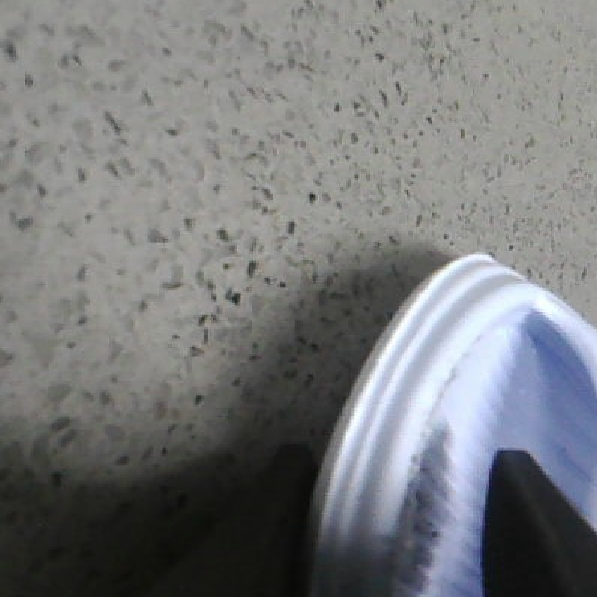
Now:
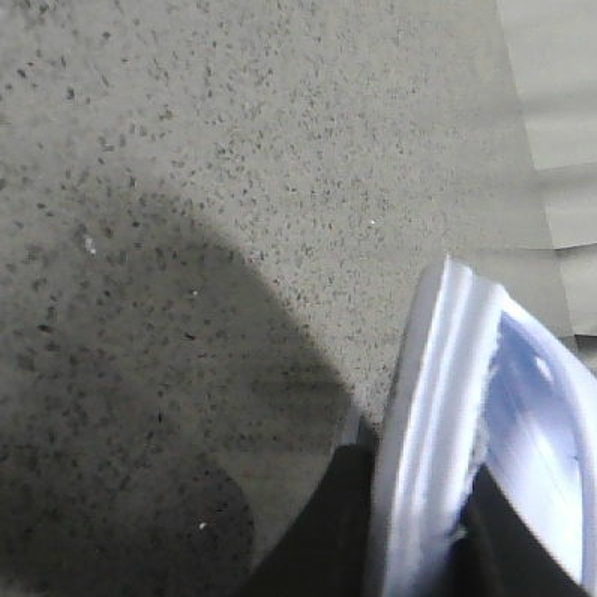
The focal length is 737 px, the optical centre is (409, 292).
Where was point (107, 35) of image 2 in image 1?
[487, 74]
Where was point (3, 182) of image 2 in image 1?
[421, 215]
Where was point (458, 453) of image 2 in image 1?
moved
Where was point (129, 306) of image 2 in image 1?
hidden
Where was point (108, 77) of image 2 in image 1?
[488, 112]
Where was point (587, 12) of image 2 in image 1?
out of view
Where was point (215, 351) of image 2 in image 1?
hidden
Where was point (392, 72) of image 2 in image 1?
out of view
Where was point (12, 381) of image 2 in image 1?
hidden
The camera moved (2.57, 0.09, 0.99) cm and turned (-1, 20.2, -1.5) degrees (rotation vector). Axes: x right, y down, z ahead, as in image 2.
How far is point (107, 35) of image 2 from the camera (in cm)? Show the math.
Same point in image 1: (487, 74)
Lens distortion: small
With the camera's turn undone = (487, 74) rotated by (1, -20.2, 1.5) degrees = (229, 53)
Shift in x = 229 - 107 = 122 px
Pixels from centre = 229 - 409 = -180 px
Depth = (focal length * move right - pixels from centre * move ahead) / shift = (737 * 2.57 - (-180) * 0.99) / 122 = (1894.09 - (-178.2)) / 122 = 2072.29 / 122 = 17.0 cm
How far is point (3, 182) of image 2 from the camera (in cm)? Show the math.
Same point in image 1: (421, 215)
Lens distortion: small
With the camera's turn undone = (421, 215) rotated by (1, -20.2, 1.5) degrees = (154, 194)
Shift in x = 154 - 3 = 151 px
Pixels from centre = 154 - 409 = -255 px
Depth = (focal length * move right - pixels from centre * move ahead) / shift = (737 * 2.57 - (-255) * 0.99) / 151 = (1894.09 - (-252.45)) / 151 = 2146.54 / 151 = 14.2 cm
